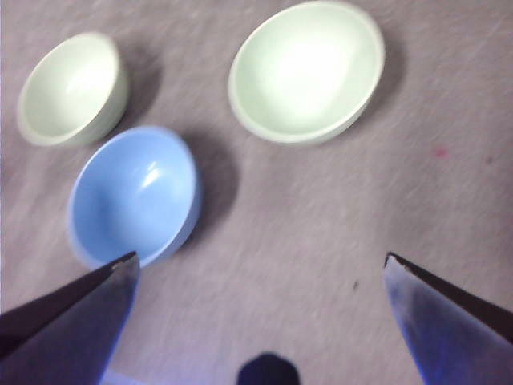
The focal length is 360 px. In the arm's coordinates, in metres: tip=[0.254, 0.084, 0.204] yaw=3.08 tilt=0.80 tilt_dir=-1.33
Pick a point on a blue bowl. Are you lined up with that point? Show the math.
Blue bowl: at (135, 196)
Going straight down, the gripper lands at: (327, 305)
Error right in the image: about -0.204 m
Error up in the image: about 0.118 m
Image right, in the arm's axes = (cos(yaw), sin(yaw)) = (cos(3.08), sin(3.08)) = (-0.998, 0.062)
Image up, in the arm's axes = (-sin(yaw), cos(yaw)) = (-0.062, -0.998)
Move = error right * image right + error up * image up = -0.204 * (-0.998, 0.062) + 0.118 * (-0.062, -0.998) = (0.196, -0.130) m
New position = tip + move = (0.254, 0.084) + (0.196, -0.130) = (0.450, -0.046) m
Length of the move = sqrt(0.196^2 + (-0.130)^2) = 0.235 m
Lined up (within 0.02 m)? 0.235 >= 0.02, so no
